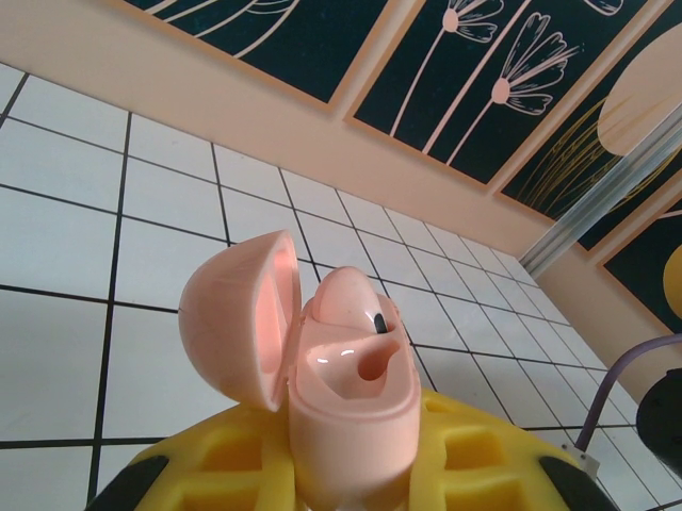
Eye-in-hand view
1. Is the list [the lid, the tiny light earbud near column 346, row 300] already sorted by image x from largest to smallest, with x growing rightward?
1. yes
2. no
2
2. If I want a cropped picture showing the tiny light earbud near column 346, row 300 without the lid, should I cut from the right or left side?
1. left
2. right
1
